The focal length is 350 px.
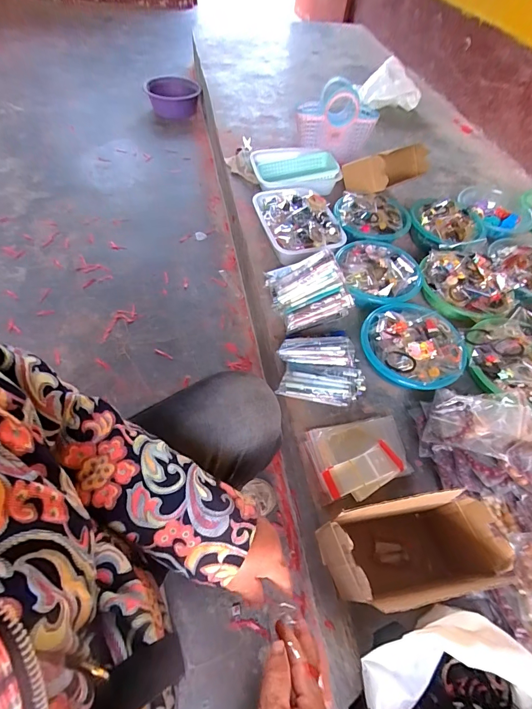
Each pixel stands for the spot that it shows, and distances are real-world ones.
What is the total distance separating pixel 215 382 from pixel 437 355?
20.27 inches

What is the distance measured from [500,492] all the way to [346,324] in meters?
0.461

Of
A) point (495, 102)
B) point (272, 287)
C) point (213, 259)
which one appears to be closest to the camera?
point (272, 287)

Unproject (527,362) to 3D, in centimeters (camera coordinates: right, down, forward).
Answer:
(54.6, 1.8, 73.0)

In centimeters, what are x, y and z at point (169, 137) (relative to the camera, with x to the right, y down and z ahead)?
(-45.1, -101.5, 163.6)

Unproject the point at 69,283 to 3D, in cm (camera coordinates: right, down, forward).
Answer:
(-64.2, -23.2, 114.6)

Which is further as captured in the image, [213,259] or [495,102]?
[495,102]

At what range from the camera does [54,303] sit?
3.596 feet

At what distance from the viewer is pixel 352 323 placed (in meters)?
0.870

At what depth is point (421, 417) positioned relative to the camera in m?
0.720

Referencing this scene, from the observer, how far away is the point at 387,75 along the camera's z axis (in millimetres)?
1425

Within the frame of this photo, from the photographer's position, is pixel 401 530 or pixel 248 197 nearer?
pixel 401 530

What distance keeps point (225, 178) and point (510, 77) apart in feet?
3.705

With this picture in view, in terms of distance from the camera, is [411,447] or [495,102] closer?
[411,447]

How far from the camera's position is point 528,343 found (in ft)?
2.476

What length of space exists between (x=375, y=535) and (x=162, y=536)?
434 millimetres

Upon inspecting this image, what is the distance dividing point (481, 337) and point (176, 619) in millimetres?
866

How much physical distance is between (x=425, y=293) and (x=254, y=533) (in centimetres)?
74.2

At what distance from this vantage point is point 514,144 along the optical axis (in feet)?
4.379

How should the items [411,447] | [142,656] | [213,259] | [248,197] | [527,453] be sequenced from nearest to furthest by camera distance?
[142,656]
[527,453]
[411,447]
[248,197]
[213,259]

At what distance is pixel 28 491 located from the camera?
201 millimetres

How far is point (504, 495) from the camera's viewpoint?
1.949 feet

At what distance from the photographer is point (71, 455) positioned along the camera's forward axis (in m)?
0.307
